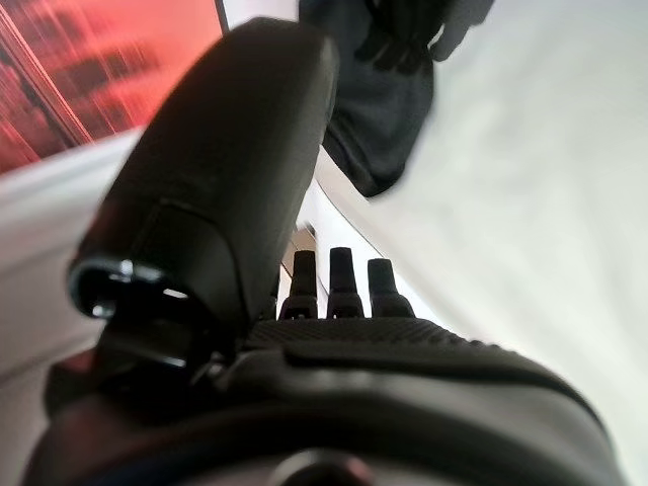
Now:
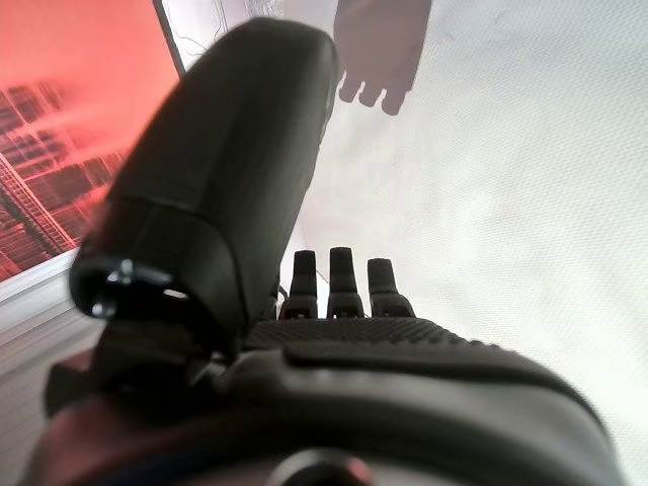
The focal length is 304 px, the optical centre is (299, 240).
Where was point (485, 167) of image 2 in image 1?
[502, 76]
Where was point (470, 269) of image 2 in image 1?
[466, 189]
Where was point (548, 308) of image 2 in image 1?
[529, 228]
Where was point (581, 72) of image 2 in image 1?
out of view
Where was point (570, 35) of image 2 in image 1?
out of view
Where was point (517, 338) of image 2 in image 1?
[495, 258]
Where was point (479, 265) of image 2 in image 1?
[475, 184]
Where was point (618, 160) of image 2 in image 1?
[630, 72]
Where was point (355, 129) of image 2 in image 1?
hidden
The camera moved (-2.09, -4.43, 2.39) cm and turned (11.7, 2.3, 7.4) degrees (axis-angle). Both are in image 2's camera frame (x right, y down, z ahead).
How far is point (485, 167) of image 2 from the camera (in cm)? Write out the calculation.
Match in image 1: (502, 76)
Lens distortion: small
With the camera's turn undone = (502, 76) rotated by (-11.7, -2.3, -7.4) degrees = (452, 131)
Parallax in y = 131 − 167 = -36 px
Pixels from centre = 131 − 240 = -109 px
Depth = (focal length × move down − pixels from centre × move ahead) / parallax = (304 × (-4.43) − (-109) × 2.39) / (-36) = (-1346.72 − (-260.51)) / (-36) = -1086.21 / (-36) = 30.2 cm
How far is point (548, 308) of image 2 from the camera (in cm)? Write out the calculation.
Match in image 1: (529, 228)
Lens distortion: small
With the camera's turn undone = (529, 228) rotated by (-11.7, -2.3, -7.4) degrees = (512, 262)
Parallax in y = 262 − 308 = -46 px
Pixels from centre = 262 − 240 = 22 px
Depth = (focal length × move down − pixels from centre × move ahead) / parallax = (304 × (-4.43) − 22 × 2.39) / (-46) = (-1346.72 − 52.58) / (-46) = -1399.3 / (-46) = 30.4 cm
